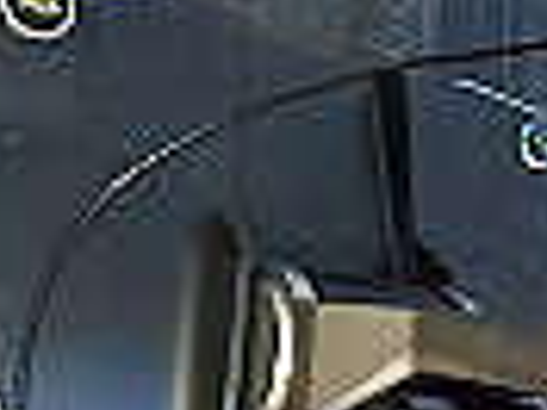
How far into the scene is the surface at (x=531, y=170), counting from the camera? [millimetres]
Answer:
roughly 656 millimetres
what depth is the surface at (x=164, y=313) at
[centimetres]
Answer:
roughly 41.4 centimetres
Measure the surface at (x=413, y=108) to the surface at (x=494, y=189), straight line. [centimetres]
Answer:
roughly 12.7 centimetres
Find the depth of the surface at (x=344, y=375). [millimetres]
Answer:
roughly 322 millimetres
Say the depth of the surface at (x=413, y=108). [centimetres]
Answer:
roughly 59.8 centimetres
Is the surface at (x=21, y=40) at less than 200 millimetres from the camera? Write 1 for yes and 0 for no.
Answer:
0
